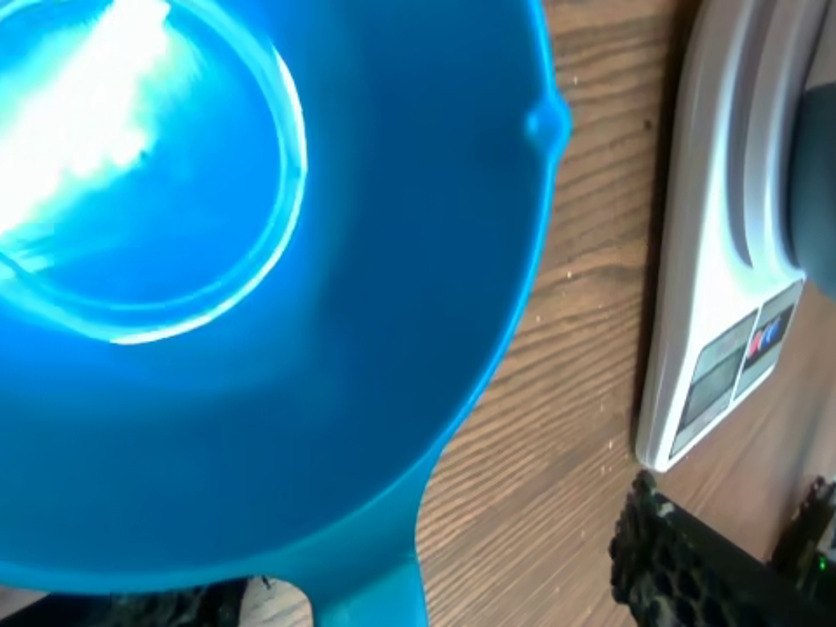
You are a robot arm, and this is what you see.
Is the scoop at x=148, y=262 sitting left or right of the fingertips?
left
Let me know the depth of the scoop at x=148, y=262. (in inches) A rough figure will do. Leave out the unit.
4
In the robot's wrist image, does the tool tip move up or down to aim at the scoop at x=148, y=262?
up
